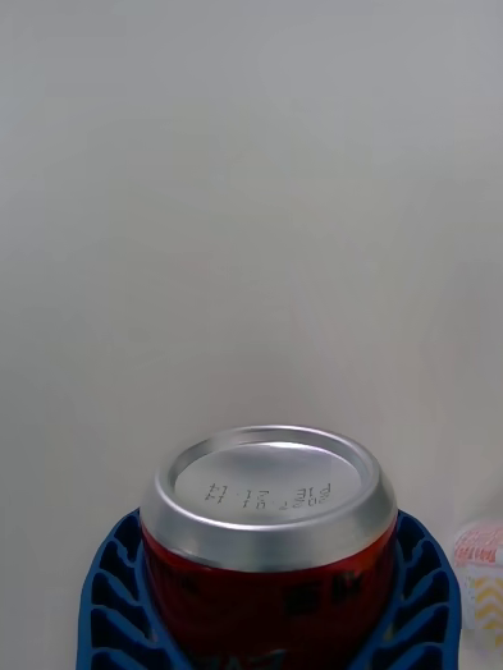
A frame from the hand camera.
which of the surface at (132,278) and the surface at (434,163) does the camera see from farther away
Answer: The surface at (434,163).
Depth to the surface at (292,186), please. (Unit: cm)
Answer: ~26.2cm.
What's the distance to the surface at (401,76) from the camera position (cm)?
Answer: ~31.2cm.
How far is the surface at (466,8) from where the picture was taken (cm)?
Answer: ~35.1cm.
Please report the distance between the lens and the surface at (81,386). (Unit: cm)
Answer: ~20.5cm.
camera to the surface at (150,428) distance pls
(Unit: cm)
Answer: ~20.3cm.
